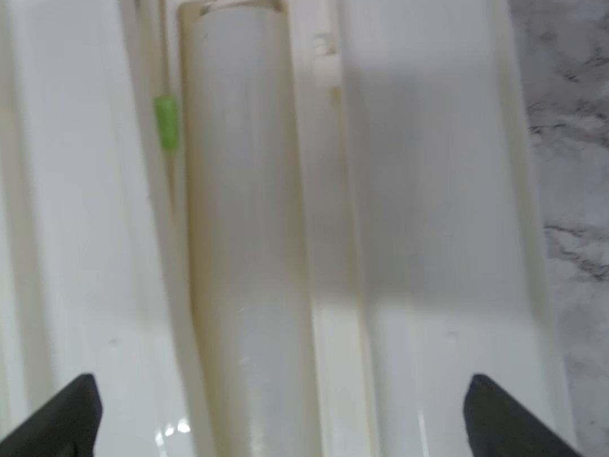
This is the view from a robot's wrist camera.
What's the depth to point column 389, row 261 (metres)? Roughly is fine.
0.17 metres.
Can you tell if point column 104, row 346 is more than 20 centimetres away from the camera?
No.
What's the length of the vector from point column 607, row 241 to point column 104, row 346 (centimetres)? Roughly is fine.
28 centimetres.
